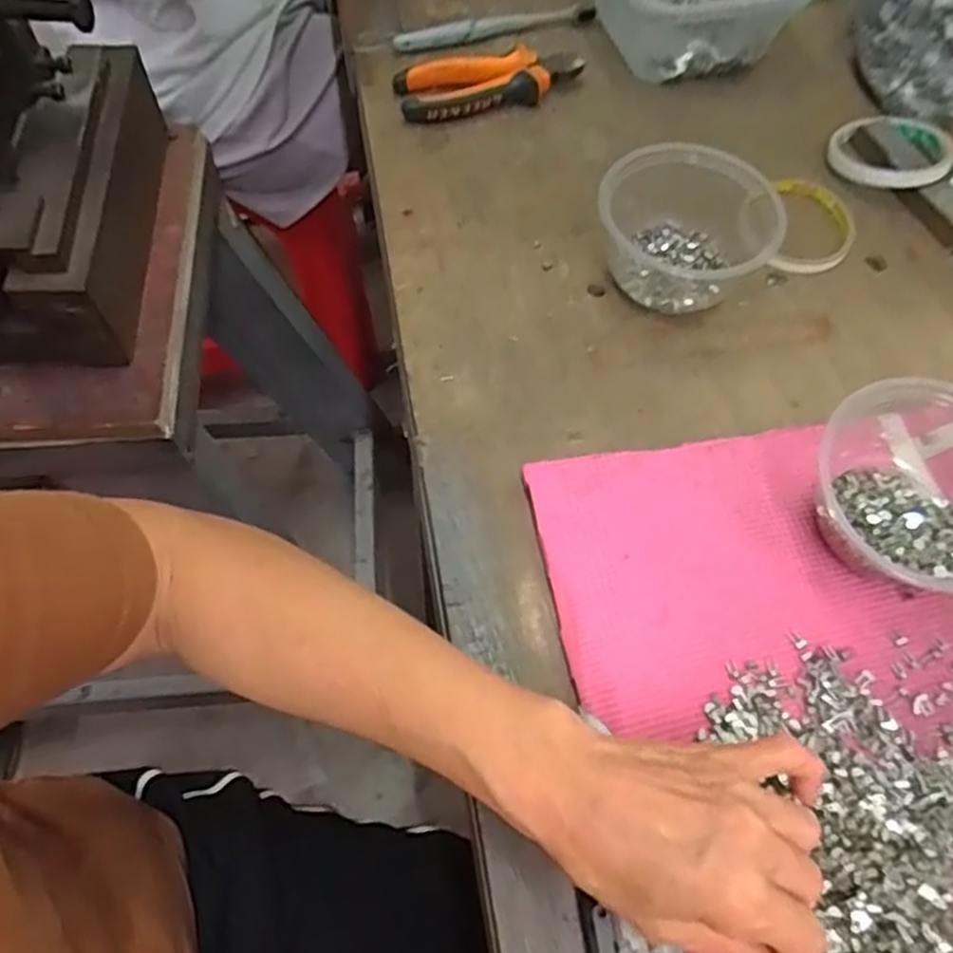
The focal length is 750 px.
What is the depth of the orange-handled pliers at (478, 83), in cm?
60.2
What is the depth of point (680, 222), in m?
0.462
